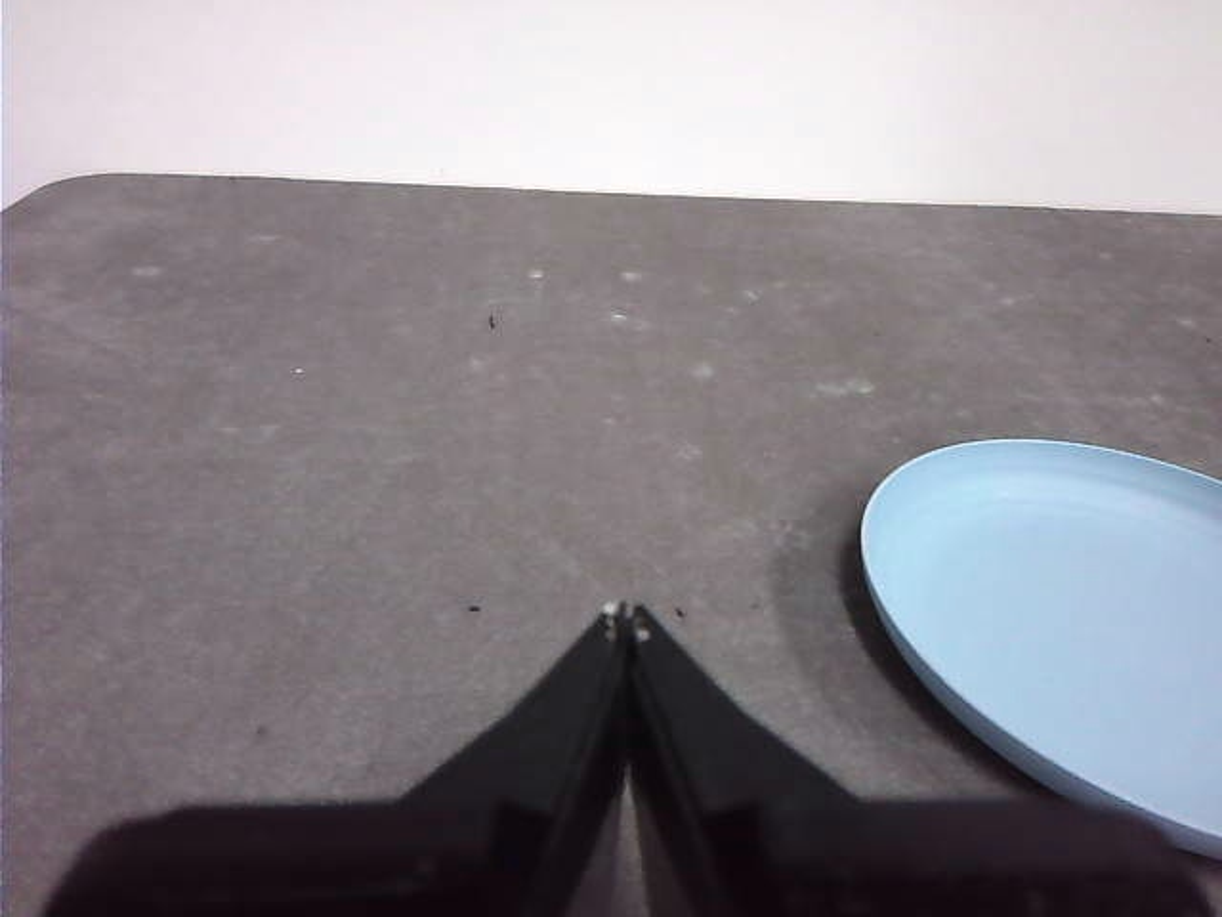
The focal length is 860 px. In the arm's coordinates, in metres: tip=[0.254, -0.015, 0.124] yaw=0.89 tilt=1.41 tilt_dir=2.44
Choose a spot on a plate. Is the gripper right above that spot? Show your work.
Plate: at (1070, 612)
Where the gripper would land: below the picture
Gap right in the picture ≈ 0.171 m
Gap up in the picture ≈ 0.146 m
Picture right, in the arm's axes = (cos(yaw), sin(yaw)) = (cos(0.89), sin(0.89)) = (0.629, 0.777)
Picture up, in the arm's axes = (-sin(yaw), cos(yaw)) = (-0.777, 0.629)
Move = gap right · picture right + gap up · picture up = 0.171 · (0.629, 0.777) + 0.146 · (-0.777, 0.629) = (-0.006, 0.225) m
Goal = tip + move = (0.254, -0.015) + (-0.006, 0.225) = (0.248, 0.210) m
Length of the move = √((-0.006)² + 0.225²) = 0.225 m
Lined up (within 0.02 m)? 0.225 ≥ 0.02, so no
